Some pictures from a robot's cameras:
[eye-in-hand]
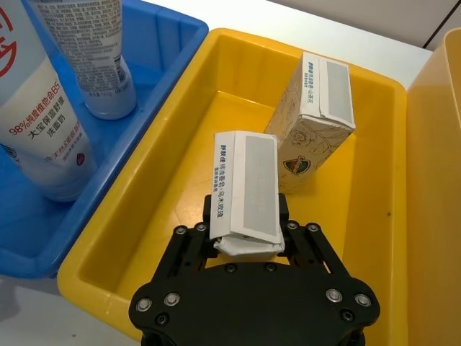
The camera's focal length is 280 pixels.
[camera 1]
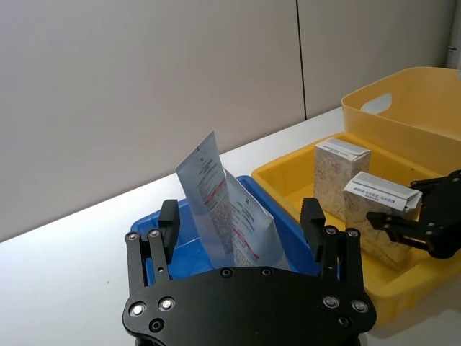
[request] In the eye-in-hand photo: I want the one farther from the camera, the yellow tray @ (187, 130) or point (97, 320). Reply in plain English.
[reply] As for the yellow tray @ (187, 130) and point (97, 320), the farther away is the yellow tray @ (187, 130).
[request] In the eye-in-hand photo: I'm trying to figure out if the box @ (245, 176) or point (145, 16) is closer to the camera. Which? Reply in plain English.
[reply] Weighing the box @ (245, 176) against point (145, 16) for camera distance, the nearer is the box @ (245, 176).
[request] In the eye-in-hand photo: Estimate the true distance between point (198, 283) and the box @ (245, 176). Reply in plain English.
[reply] The straight-line distance between point (198, 283) and the box @ (245, 176) is 0.054 m.
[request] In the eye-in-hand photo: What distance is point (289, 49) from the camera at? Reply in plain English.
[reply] From where the picture was taken, point (289, 49) is about 0.242 m away.
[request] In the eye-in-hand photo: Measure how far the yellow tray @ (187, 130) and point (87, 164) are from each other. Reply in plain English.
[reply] distance from the yellow tray @ (187, 130) to point (87, 164) is roughly 0.083 m
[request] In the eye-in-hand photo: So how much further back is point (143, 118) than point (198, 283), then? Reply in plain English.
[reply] Depth-wise, point (143, 118) exceeds point (198, 283) by 0.075 m.
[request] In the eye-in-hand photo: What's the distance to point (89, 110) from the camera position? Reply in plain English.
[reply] Seen from the camera, point (89, 110) lies at a depth of 0.261 m.
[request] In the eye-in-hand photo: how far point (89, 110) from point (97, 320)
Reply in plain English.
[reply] The real-world distance between point (89, 110) and point (97, 320) is approximately 0.178 m.
